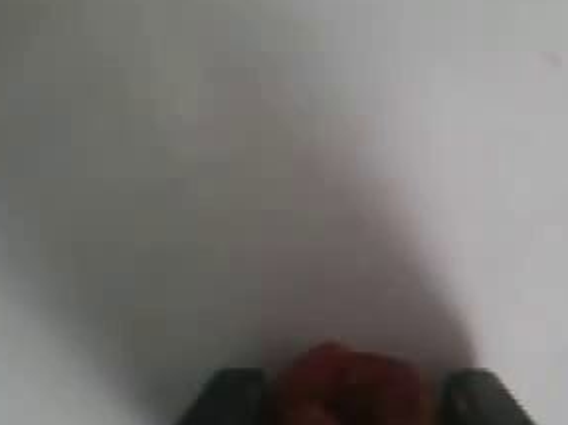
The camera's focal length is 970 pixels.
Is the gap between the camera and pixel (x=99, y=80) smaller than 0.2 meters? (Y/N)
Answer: Y.
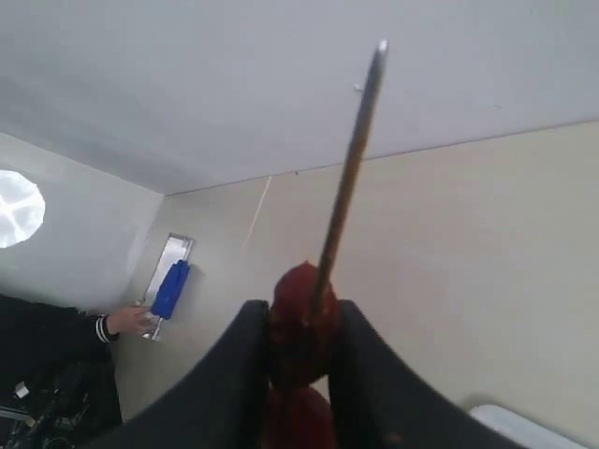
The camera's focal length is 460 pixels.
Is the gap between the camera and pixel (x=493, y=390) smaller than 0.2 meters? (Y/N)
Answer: N.
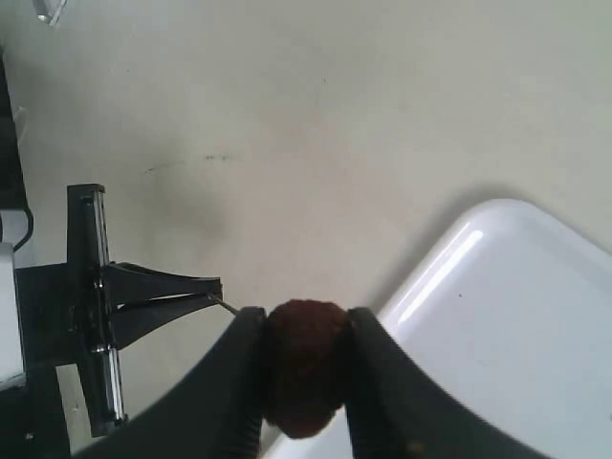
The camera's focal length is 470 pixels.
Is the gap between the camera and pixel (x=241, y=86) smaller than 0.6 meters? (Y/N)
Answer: Y.
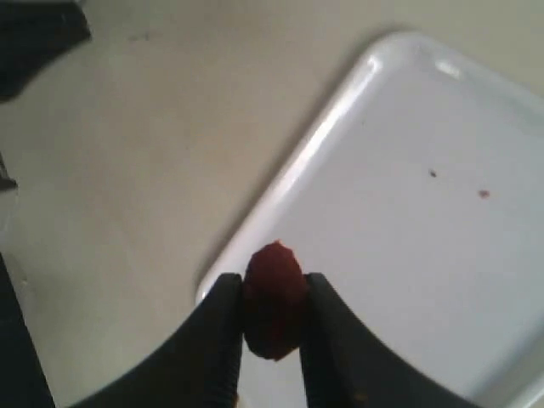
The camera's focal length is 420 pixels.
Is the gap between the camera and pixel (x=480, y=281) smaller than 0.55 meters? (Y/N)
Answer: Y.
